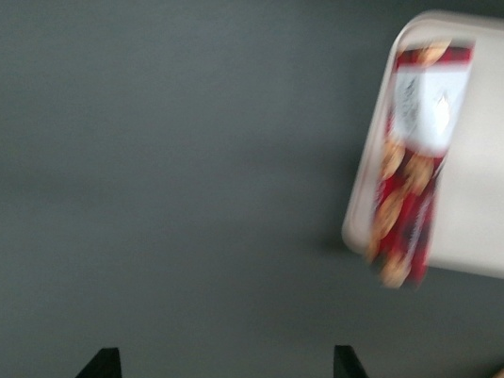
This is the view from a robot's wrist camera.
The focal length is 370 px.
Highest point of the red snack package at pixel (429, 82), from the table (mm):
77
